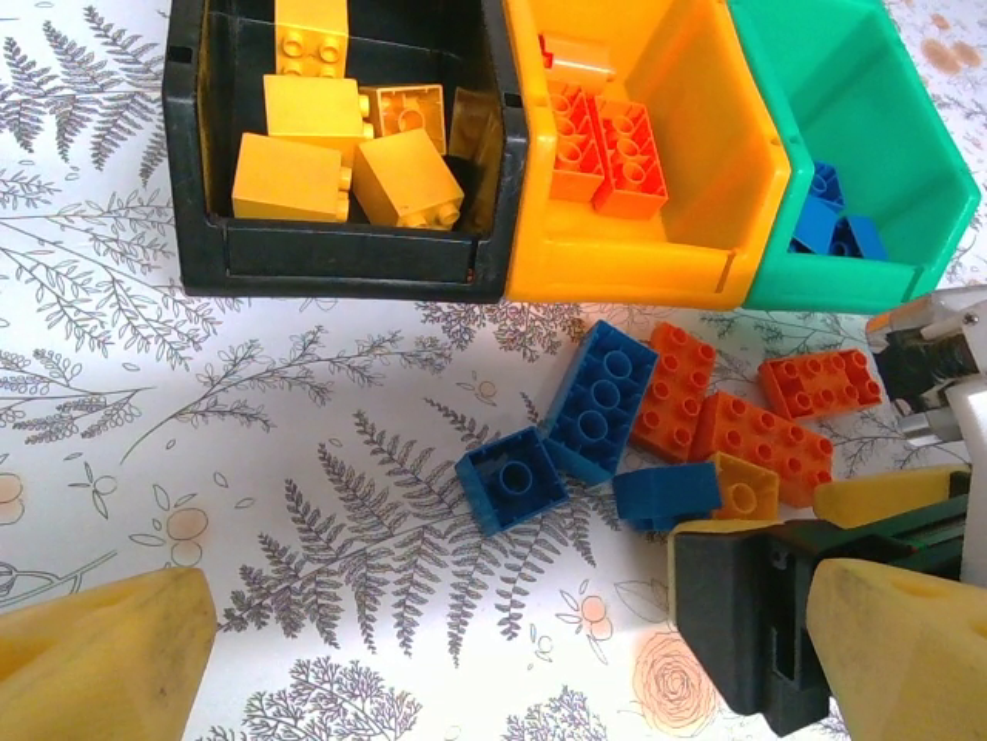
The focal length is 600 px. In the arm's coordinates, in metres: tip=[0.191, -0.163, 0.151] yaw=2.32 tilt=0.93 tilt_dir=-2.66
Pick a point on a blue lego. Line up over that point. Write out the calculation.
Blue lego: at (509, 477)
Spot straight below the gripper: (381, 624)
Gap right in the picture ≈ 0.044 m
Gap up in the picture ≈ 0.053 m
Picture right, in the arm's axes = (cos(yaw), sin(yaw)) = (cos(2.32), sin(2.32)) = (-0.681, 0.732)
Picture up, in the arm's axes = (-sin(yaw), cos(yaw)) = (-0.732, -0.681)
Move = gap right × picture right + gap up × picture up = 0.044 × (-0.681, 0.732) + 0.053 × (-0.732, -0.681) = (-0.069, -0.004) m
New position = tip + move = (0.191, -0.163) + (-0.069, -0.004) = (0.122, -0.167) m
Length of the move = √((-0.069)² + (-0.004)²) = 0.069 m
Lined up already (within 0.02 m)? 0.069 ≥ 0.02, so no
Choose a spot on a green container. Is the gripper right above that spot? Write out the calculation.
Green container: at (848, 101)
Spot straight below the gripper: (381, 624)
Gap right in the picture ≈ 0.250 m
Gap up in the picture ≈ 0.286 m
Picture right, in the arm's axes = (cos(yaw), sin(yaw)) = (cos(2.32), sin(2.32)) = (-0.681, 0.732)
Picture up, in the arm's axes = (-sin(yaw), cos(yaw)) = (-0.732, -0.681)
Move = gap right × picture right + gap up × picture up = 0.250 × (-0.681, 0.732) + 0.286 × (-0.732, -0.681) = (-0.380, -0.012) m
New position = tip + move = (0.191, -0.163) + (-0.380, -0.012) = (-0.189, -0.175) m
Length of the move = √((-0.380)² + (-0.012)²) = 0.380 m
Lined up (within 0.02 m)? 0.380 ≥ 0.02, so no
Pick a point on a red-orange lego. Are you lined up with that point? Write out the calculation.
Red-orange lego: at (666, 420)
Spot straight below the gripper: (381, 624)
Gap right in the picture ≈ 0.121 m
Gap up in the picture ≈ 0.086 m
Picture right, in the arm's axes = (cos(yaw), sin(yaw)) = (cos(2.32), sin(2.32)) = (-0.681, 0.732)
Picture up, in the arm's axes = (-sin(yaw), cos(yaw)) = (-0.732, -0.681)
Move = gap right × picture right + gap up × picture up = 0.121 × (-0.681, 0.732) + 0.086 × (-0.732, -0.681) = (-0.145, 0.030) m
New position = tip + move = (0.191, -0.163) + (-0.145, 0.030) = (0.046, -0.133) m
Length of the move = √((-0.145)² + 0.030²) = 0.148 m
Lined up (within 0.02 m)? 0.148 ≥ 0.02, so no
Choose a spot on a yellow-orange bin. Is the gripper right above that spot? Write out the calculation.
Yellow-orange bin: at (676, 54)
Spot straight below the gripper: (381, 624)
Gap right in the picture ≈ 0.129 m
Gap up in the picture ≈ 0.278 m
Picture right, in the arm's axes = (cos(yaw), sin(yaw)) = (cos(2.32), sin(2.32)) = (-0.681, 0.732)
Picture up, in the arm's axes = (-sin(yaw), cos(yaw)) = (-0.732, -0.681)
Move = gap right × picture right + gap up × picture up = 0.129 × (-0.681, 0.732) + 0.278 × (-0.732, -0.681) = (-0.291, -0.095) m
New position = tip + move = (0.191, -0.163) + (-0.291, -0.095) = (-0.100, -0.258) m
Length of the move = √((-0.291)² + (-0.095)²) = 0.306 m
Lined up (within 0.02 m)? 0.306 ≥ 0.02, so no
